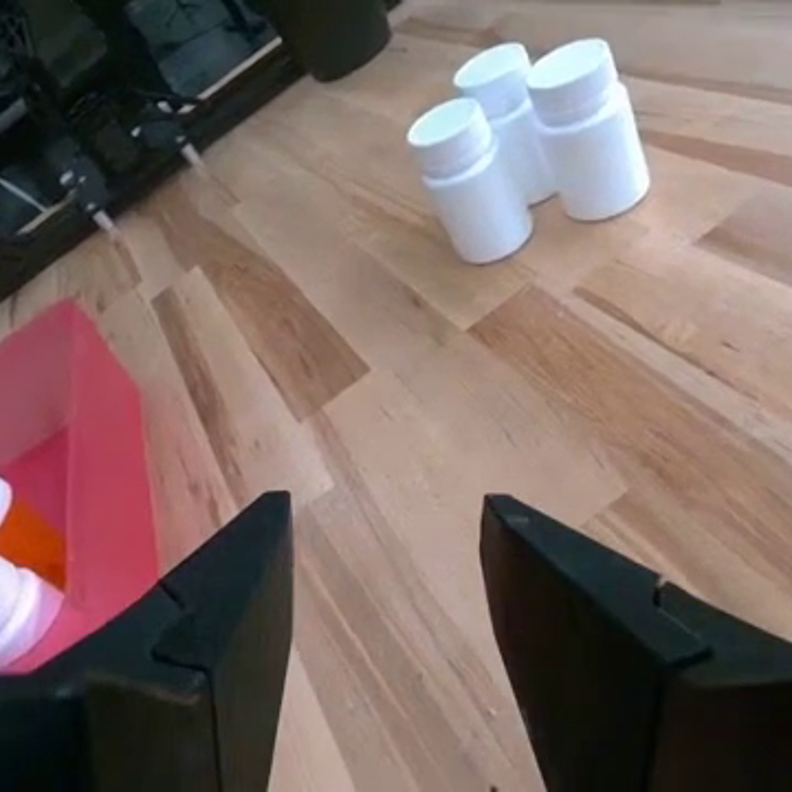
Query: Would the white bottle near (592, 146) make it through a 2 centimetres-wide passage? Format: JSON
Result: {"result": false}
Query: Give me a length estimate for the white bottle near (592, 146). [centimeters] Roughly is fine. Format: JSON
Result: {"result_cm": 8}
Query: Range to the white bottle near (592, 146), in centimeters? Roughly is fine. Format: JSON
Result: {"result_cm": 31}
